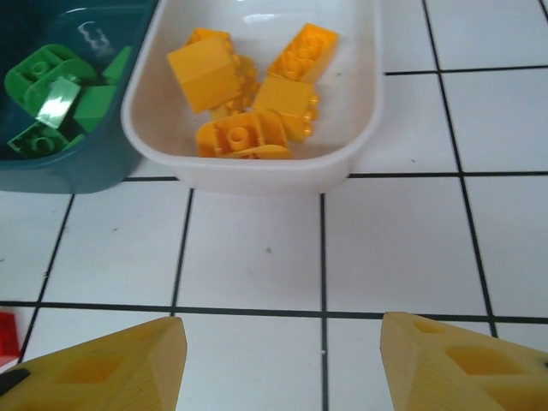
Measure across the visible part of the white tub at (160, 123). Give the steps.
True span ~ 16.1 cm
Edges: (125, 97), (382, 97)
Span in pixels = 382 - 125 = 257 px
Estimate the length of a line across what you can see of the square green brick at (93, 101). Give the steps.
True span ~ 3.7 cm
Edges: (83, 126), (101, 85)
Span in pixels = sqrt((101 - 83)**2 + (126 - 85)**2) = 45 px
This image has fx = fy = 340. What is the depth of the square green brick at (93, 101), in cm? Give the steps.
Depth = focal length * true span / span in pixels = 340 * 3.7 / 45 = 28.0 cm
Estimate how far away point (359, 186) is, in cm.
24.8
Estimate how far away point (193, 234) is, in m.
0.25
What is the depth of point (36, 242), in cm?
25.7
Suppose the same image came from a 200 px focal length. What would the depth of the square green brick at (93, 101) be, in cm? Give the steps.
Depth = focal length * true span / span in pixels = 200 * 3.7 / 45 = 16.4 cm
